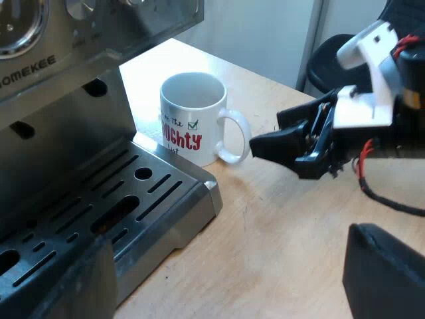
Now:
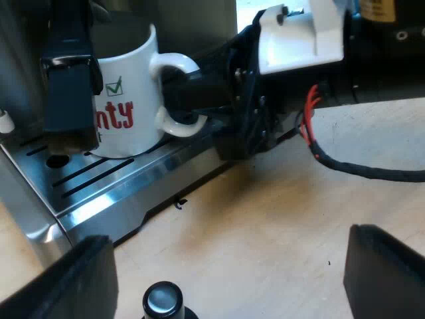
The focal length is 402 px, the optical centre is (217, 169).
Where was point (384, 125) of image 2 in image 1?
[292, 203]
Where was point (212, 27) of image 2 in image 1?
[105, 129]
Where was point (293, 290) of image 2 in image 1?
out of view
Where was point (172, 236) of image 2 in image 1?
out of view
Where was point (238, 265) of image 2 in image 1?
out of view
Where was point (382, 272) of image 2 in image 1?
on the gripper
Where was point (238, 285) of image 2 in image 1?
out of view
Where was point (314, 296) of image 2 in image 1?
out of view
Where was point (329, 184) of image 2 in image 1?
[244, 286]
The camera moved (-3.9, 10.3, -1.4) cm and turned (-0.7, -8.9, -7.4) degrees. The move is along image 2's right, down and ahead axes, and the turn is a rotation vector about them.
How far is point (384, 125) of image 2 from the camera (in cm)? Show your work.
Match in image 1: (292, 203)
Lens distortion: small
Without the rotation = (292, 203) rotated by (0.7, 8.9, 7.4) degrees = (354, 213)
Parallax in y = 213 - 125 = 88 px
Pixels from centre = 213 - 169 = 44 px
Depth = (focal length * move down - pixels from centre * move ahead) / parallax = (402 * 10.3 - 44 * (-1.4)) / 88 = (4140.6 - (-61.6)) / 88 = 4202.2 / 88 = 47.8 cm
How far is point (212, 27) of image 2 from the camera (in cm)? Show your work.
Match in image 1: (105, 129)
Lens distortion: small
Without the rotation = (105, 129) rotated by (0.7, 8.9, 7.4) degrees = (176, 116)
Parallax in y = 116 - 27 = 89 px
Pixels from centre = 116 - 169 = -53 px
Depth = (focal length * move down - pixels from centre * move ahead) / parallax = (402 * 10.3 - (-53) * (-1.4)) / 89 = (4140.6 - 74.2) / 89 = 4066.4 / 89 = 45.7 cm
